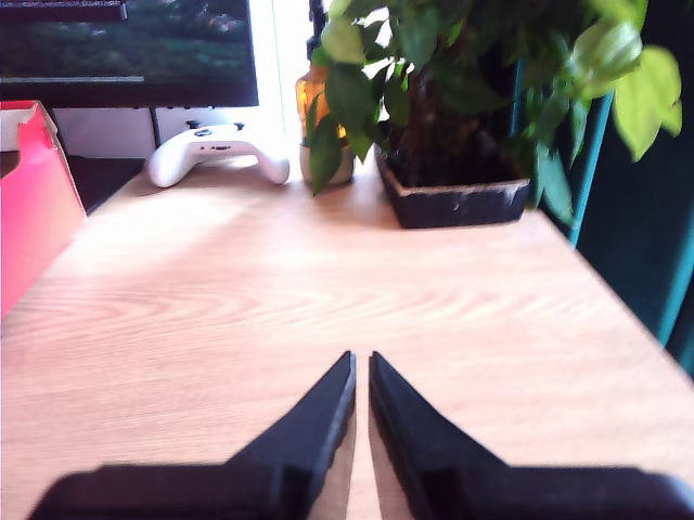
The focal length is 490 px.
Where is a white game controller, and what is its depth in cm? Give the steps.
Pixel: (193, 146)
Edges: (150, 156), (285, 153)
Size in the image = sqrt((285 - 150)^2 + (156 - 153)^2) = 135 px
Real size: about 14.7 cm
Distance = focal length * real size / size in the image = 490 * 14.7 / 135 = 53.4 cm
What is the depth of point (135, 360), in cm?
31.7
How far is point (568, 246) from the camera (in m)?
0.425
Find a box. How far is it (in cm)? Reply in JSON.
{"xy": [41, 211], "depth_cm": 39.6}
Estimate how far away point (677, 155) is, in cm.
54.8
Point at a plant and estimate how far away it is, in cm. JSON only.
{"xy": [447, 60], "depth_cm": 41.5}
